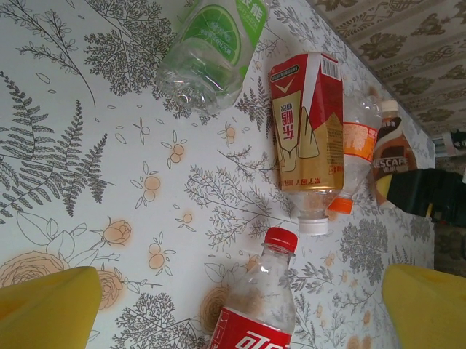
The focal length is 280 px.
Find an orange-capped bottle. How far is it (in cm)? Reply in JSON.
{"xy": [357, 156], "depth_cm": 34.6}
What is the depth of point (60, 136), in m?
0.18
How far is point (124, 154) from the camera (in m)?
0.21
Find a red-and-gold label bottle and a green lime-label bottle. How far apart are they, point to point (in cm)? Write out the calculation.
Red-and-gold label bottle: pixel (306, 138), depth ≈ 27.4 cm
Green lime-label bottle: pixel (215, 50), depth ≈ 20.2 cm
Gap in the image plane ≈ 9.9 cm
Depth gap = 27.4 - 20.2 = 7.2 cm
Straight-line distance = √(gap in the image plane² + depth gap²) = √(9.9² + 7.2²) = 12.2 cm
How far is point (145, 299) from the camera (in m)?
0.21
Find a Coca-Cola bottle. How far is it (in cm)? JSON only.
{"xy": [255, 306], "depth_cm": 22.8}
